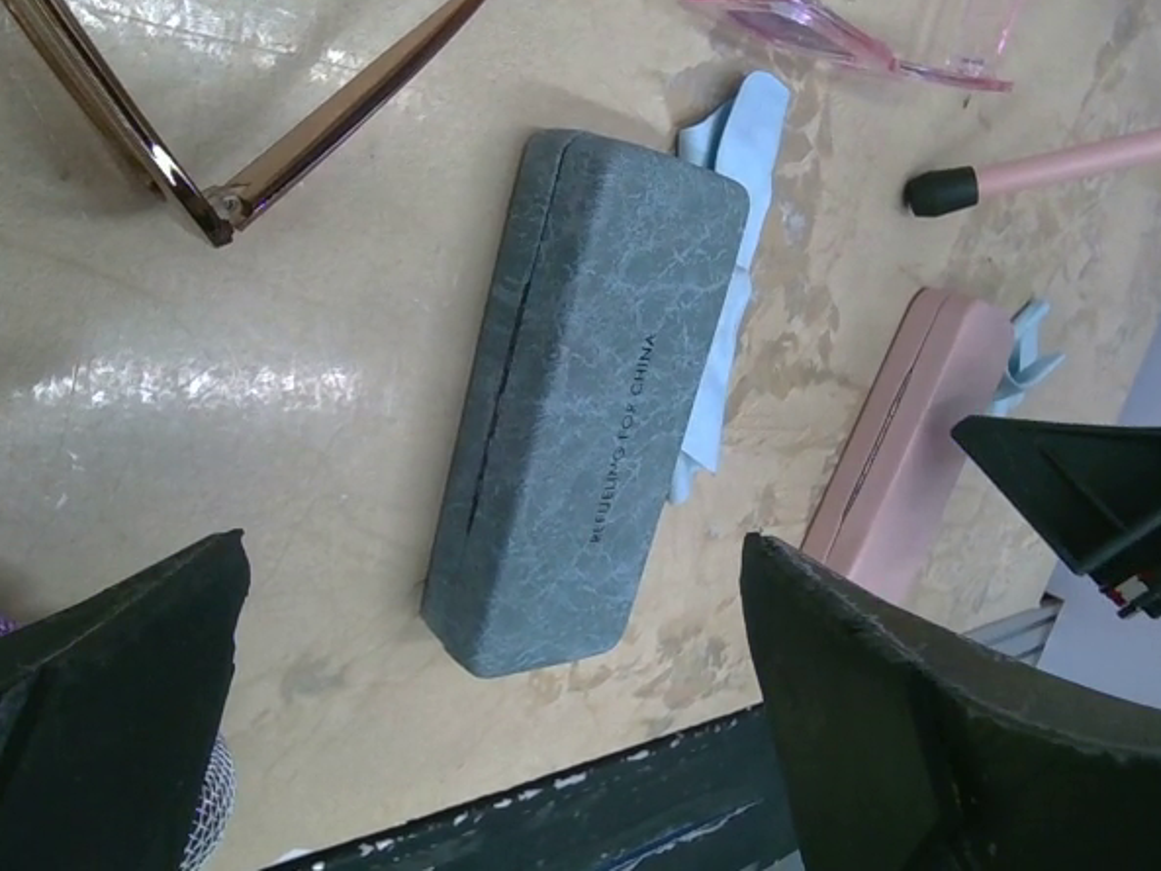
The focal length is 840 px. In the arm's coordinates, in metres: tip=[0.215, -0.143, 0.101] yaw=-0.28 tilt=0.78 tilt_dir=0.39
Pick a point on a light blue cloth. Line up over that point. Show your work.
Light blue cloth: pixel (729, 145)
Going straight down, the gripper lands at: (280, 393)
Offset right in the image: about 0.154 m
Offset up in the image: about 0.056 m
Image right, in the arm's axes = (cos(yaw), sin(yaw)) = (cos(-0.28), sin(-0.28)) = (0.961, -0.276)
Image up, in the arm's axes = (-sin(yaw), cos(yaw)) = (0.276, 0.961)
Move = offset right * image right + offset up * image up = 0.154 * (0.961, -0.276) + 0.056 * (0.276, 0.961) = (0.163, 0.011) m
New position = tip + move = (0.215, -0.143) + (0.163, 0.011) = (0.378, -0.132) m
Distance to move = sqrt(0.163^2 + 0.011^2) = 0.163 m
Already lined up (within 0.02 m)? 0.163 >= 0.02, so no
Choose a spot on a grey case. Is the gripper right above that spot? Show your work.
Grey case: pixel (625, 216)
Going straight down, the gripper lands at: (280, 393)
Offset right in the image: about 0.084 m
Offset up in the image: about 0.042 m
Image right, in the arm's axes = (cos(yaw), sin(yaw)) = (cos(-0.28), sin(-0.28)) = (0.961, -0.276)
Image up, in the arm's axes = (-sin(yaw), cos(yaw)) = (0.276, 0.961)
Move = offset right * image right + offset up * image up = 0.084 * (0.961, -0.276) + 0.042 * (0.276, 0.961) = (0.092, 0.017) m
New position = tip + move = (0.215, -0.143) + (0.092, 0.017) = (0.307, -0.126) m
Distance to move = sqrt(0.092^2 + 0.017^2) = 0.094 m
Lined up (within 0.02 m)? 0.094 >= 0.02, so no
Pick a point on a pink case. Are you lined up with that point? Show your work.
Pink case: pixel (880, 513)
Going straight down, the gripper lands at: (280, 393)
Offset right in the image: about 0.270 m
Offset up in the image: about -0.115 m
Image right, in the arm's axes = (cos(yaw), sin(yaw)) = (cos(-0.28), sin(-0.28)) = (0.961, -0.276)
Image up, in the arm's axes = (-sin(yaw), cos(yaw)) = (0.276, 0.961)
Move = offset right * image right + offset up * image up = 0.270 * (0.961, -0.276) + (-0.115) * (0.276, 0.961) = (0.228, -0.185) m
New position = tip + move = (0.215, -0.143) + (0.228, -0.185) = (0.443, -0.328) m
Distance to move = sqrt(0.228^2 + (-0.185)^2) = 0.294 m
Lined up (within 0.02 m)? 0.294 >= 0.02, so no
